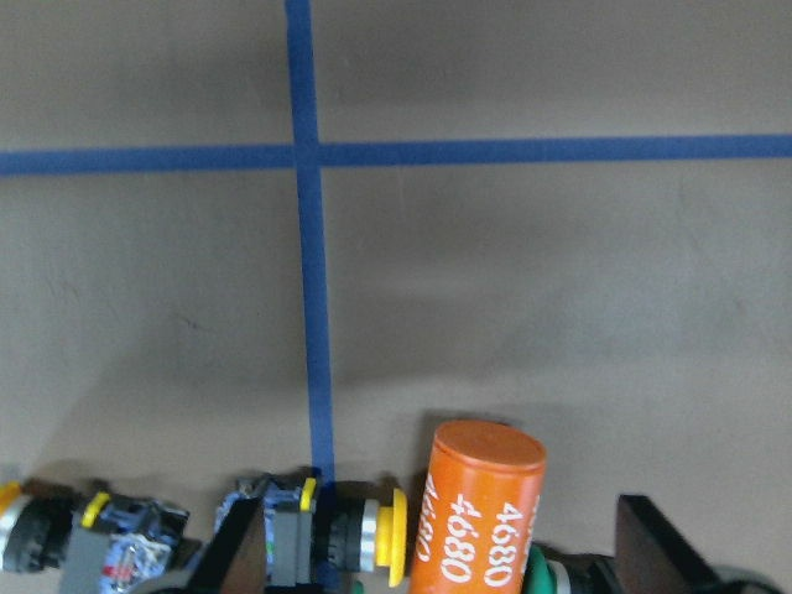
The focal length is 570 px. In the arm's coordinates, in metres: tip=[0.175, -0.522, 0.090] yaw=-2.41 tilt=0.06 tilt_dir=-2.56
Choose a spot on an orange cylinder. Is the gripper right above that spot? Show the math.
Orange cylinder: at (485, 477)
Where the gripper would land: (415, 404)
Gap right in the image ≈ 0.022 m
Gap up in the image ≈ -0.017 m
Image right, in the arm's axes = (cos(yaw), sin(yaw)) = (cos(-2.41), sin(-2.41)) = (-0.744, -0.668)
Image up, in the arm's axes = (-sin(yaw), cos(yaw)) = (0.668, -0.744)
Move = gap right · image right + gap up · image up = 0.022 · (-0.744, -0.668) + (-0.017) · (0.668, -0.744) = (-0.028, -0.002) m
Goal = tip + move = (0.175, -0.522) + (-0.028, -0.002) = (0.147, -0.524) m
Length of the move = √((-0.028)² + (-0.002)²) = 0.028 m
Lined up (within 0.02 m)? 0.028 ≥ 0.02, so no
